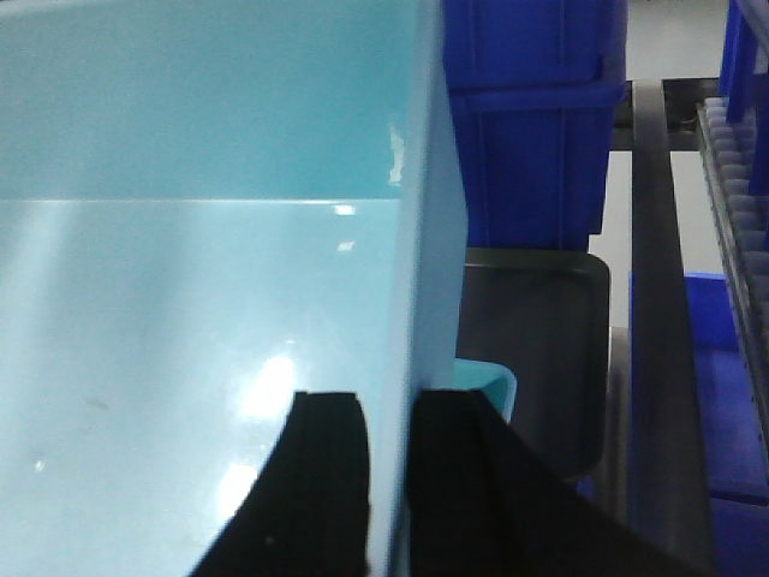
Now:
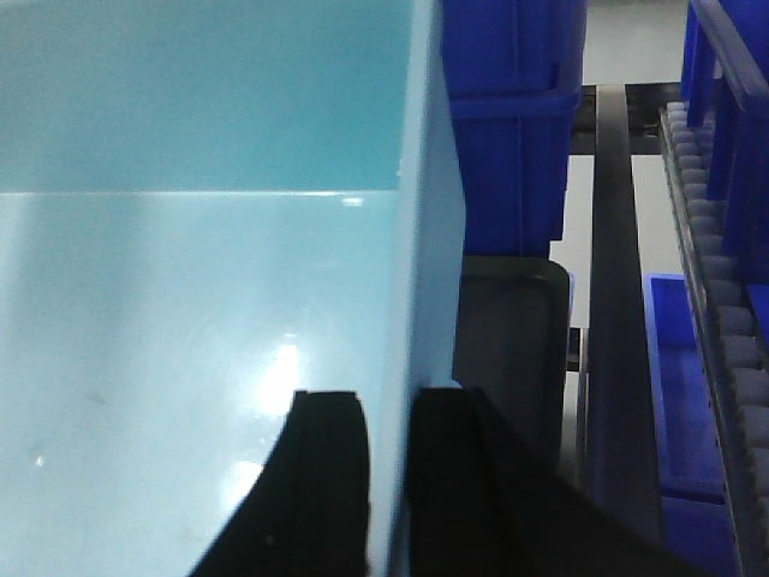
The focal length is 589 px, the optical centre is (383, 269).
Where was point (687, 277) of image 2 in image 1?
[728, 273]
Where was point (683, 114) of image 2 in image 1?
[722, 110]
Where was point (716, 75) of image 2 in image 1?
[758, 70]
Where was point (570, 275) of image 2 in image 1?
[610, 270]
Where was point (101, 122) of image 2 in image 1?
[171, 106]
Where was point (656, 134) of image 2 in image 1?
[693, 129]
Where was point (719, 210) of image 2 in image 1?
[761, 206]
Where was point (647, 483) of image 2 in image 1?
[694, 476]
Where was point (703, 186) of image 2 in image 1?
[744, 182]
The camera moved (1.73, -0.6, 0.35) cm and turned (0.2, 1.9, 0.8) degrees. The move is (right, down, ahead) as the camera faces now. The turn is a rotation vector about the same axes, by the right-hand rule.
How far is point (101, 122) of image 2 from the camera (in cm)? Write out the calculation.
Match in image 1: (171, 106)
Lens distortion: small
Without the rotation = (171, 106) rotated by (-0.2, -1.9, -0.8) degrees = (147, 109)
Disparity in x = 147 - 101 = 46 px
Pixels from centre = 147 - 383 = -236 px
Depth = (focal length × move right - pixels from centre × move ahead) / disparity = (589 × 1.73 - (-236) × 0.35) / 46 = (1018.97 - (-82.6)) / 46 = 1101.57 / 46 = 23.9 cm
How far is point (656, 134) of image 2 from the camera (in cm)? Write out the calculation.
Match in image 1: (693, 129)
Lens distortion: small
Without the rotation = (693, 129) rotated by (-0.2, -1.9, -0.8) degrees = (666, 129)
Disparity in x = 666 - 656 = 10 px
Pixels from centre = 666 - 383 = 283 px
Depth = (focal length × move right - pixels from centre × move ahead) / disparity = (589 × 1.73 - 283 × 0.35) / 10 = (1018.97 - 99.05) / 10 = 919.92 / 10 = 92.0 cm
